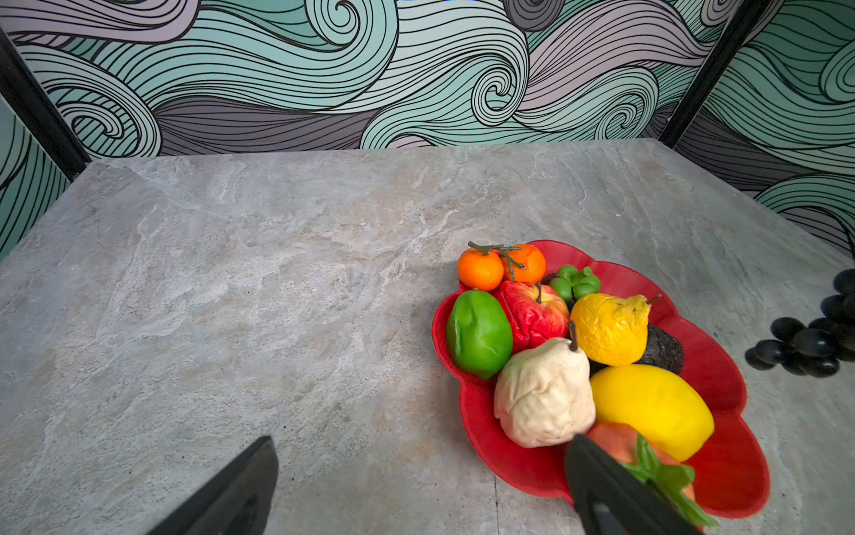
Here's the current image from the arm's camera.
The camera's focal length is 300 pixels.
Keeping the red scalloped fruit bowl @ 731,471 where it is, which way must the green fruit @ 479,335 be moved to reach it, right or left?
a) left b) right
b
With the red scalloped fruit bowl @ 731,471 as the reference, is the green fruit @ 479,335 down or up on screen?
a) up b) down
a
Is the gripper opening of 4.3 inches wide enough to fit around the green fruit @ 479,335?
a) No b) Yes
b
